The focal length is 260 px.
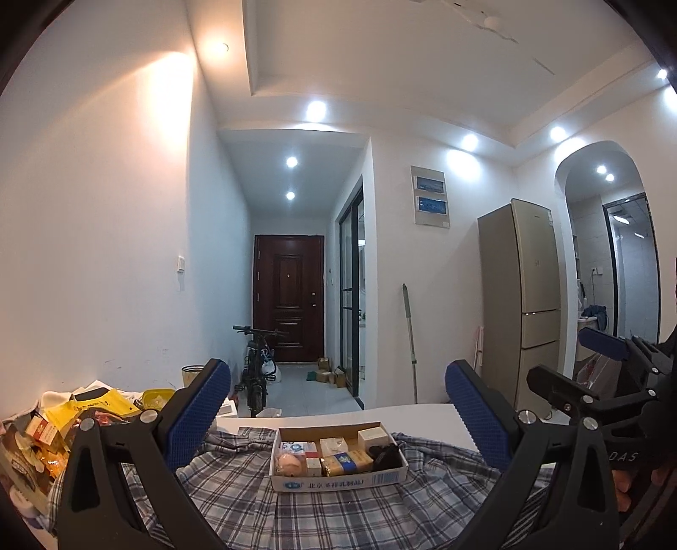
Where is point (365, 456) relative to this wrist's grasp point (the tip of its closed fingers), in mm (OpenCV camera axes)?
(51, 277, 268)

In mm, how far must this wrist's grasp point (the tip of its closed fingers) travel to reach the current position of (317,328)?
4340

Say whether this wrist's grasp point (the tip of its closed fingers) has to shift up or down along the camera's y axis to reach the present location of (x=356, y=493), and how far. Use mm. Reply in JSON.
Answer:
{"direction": "down", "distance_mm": 319}

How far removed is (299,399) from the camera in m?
2.647

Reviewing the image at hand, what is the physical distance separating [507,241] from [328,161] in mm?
1820

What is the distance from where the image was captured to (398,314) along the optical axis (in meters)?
1.787

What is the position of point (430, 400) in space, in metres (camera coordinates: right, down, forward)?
(0.710, 0.876, 1.767)

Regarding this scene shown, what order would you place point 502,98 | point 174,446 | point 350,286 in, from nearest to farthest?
point 174,446 → point 502,98 → point 350,286

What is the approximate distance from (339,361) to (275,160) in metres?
2.623

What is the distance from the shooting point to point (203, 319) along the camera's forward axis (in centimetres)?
177.7

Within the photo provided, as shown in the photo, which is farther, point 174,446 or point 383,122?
point 383,122

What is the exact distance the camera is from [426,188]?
1.910 meters

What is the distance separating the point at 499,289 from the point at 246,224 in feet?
10.778

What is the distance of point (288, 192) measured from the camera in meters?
3.248

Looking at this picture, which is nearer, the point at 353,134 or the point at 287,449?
the point at 287,449

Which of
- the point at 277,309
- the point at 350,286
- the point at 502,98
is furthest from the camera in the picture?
the point at 277,309

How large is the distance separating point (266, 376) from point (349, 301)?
4.183ft

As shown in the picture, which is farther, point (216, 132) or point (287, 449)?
point (216, 132)

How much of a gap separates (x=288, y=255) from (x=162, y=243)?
3.328 metres

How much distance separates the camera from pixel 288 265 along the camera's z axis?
14.387 ft

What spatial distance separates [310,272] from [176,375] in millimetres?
3358

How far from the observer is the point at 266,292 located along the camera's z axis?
14.035 feet

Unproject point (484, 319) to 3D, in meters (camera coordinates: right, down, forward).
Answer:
(1.209, 0.279, 1.902)

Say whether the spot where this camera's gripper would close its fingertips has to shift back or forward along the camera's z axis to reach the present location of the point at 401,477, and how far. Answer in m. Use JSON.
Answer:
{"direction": "forward", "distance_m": 0.227}

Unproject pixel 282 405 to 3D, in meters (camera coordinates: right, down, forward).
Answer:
(-0.577, 1.247, 2.451)

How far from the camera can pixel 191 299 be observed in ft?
5.051

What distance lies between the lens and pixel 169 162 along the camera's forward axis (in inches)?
40.07
